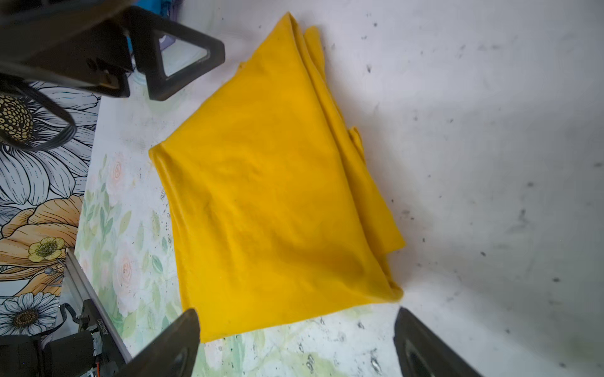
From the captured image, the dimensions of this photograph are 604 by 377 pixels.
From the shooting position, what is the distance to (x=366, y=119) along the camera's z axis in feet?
0.504

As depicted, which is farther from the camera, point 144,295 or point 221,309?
point 144,295

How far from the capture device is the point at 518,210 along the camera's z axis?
0.109 meters

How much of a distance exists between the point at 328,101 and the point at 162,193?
0.893 feet

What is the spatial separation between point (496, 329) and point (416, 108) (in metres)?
0.124

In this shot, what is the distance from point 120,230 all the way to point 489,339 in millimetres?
497

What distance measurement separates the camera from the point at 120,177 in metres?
0.393

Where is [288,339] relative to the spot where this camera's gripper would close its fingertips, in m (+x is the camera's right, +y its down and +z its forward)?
(-0.006, 0.060, 0.082)

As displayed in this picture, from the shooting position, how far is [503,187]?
11.2 cm

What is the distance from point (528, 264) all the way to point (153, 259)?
384 millimetres

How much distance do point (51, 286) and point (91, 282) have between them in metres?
0.234

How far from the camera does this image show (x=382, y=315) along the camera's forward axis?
0.458 feet

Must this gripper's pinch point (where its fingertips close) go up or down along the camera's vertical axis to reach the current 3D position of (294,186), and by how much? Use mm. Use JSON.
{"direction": "up", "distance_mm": 58}

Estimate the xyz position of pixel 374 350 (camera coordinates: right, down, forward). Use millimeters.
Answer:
(52, 95, 140)

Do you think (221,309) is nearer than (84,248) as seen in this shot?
Yes

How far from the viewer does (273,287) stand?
150 mm

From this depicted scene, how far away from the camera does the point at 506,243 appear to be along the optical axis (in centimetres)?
11.0

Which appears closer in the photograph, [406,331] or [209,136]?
[406,331]

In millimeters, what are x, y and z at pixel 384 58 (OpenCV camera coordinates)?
(63, -93, 150)

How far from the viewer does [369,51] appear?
15.6 cm

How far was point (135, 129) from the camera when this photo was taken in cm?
37.0

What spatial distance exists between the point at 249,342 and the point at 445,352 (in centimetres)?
18.1

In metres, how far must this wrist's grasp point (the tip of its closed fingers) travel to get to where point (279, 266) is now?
0.055

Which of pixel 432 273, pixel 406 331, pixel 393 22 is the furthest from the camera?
pixel 393 22

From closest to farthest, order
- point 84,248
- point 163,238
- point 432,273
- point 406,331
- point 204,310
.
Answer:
point 406,331, point 432,273, point 204,310, point 163,238, point 84,248

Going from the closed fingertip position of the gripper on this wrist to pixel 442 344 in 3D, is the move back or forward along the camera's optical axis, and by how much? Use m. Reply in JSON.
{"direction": "back", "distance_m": 0.025}

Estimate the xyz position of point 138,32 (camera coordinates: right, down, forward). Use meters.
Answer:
(-0.134, -0.132, 0.179)
